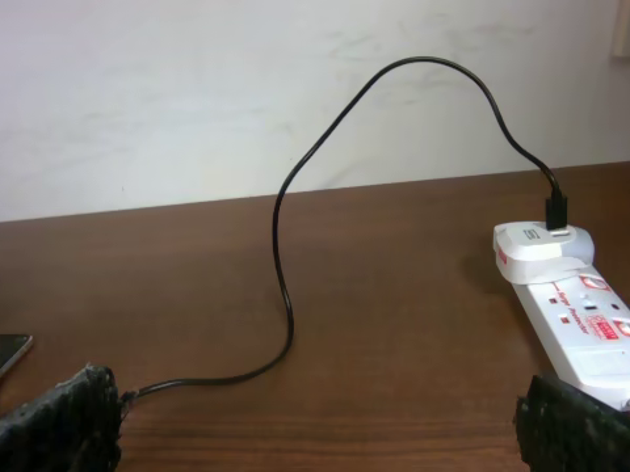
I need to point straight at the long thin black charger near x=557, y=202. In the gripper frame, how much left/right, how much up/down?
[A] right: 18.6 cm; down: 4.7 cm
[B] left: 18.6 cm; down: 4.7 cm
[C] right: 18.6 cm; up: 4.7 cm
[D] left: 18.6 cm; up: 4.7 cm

[A] right: 18.6 cm; down: 4.7 cm

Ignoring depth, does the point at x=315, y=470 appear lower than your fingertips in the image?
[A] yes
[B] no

[A] yes

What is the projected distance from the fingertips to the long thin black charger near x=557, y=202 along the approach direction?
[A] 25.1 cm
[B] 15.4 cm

[A] 25.1 cm

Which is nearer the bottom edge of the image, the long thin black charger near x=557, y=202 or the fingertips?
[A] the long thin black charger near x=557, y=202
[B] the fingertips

[B] the fingertips

